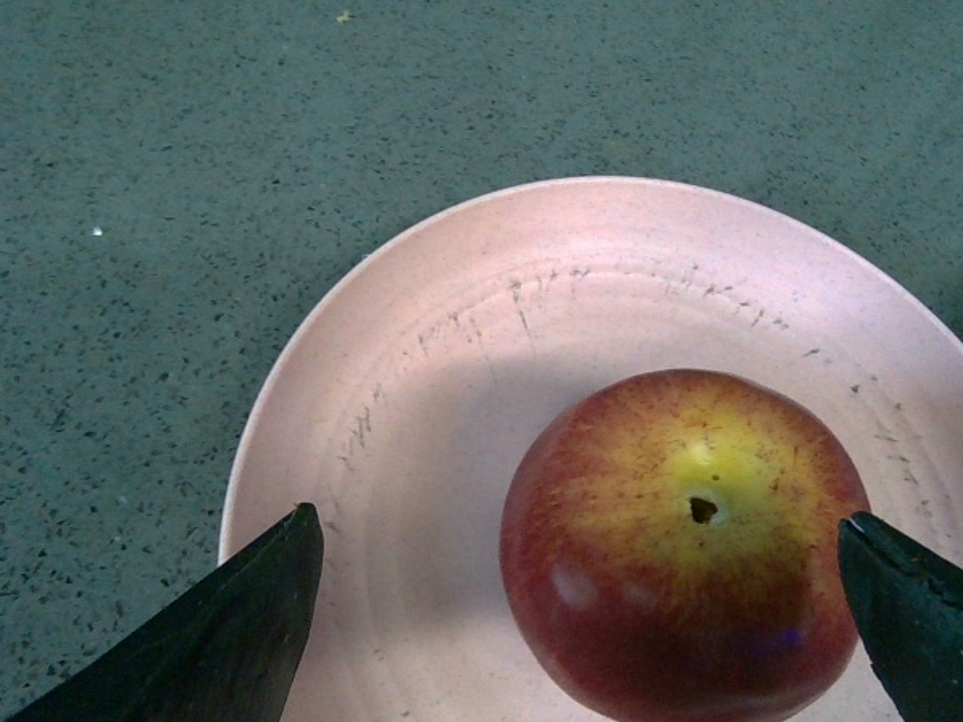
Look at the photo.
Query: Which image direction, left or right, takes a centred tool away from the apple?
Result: Left
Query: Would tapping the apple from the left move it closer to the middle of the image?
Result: No
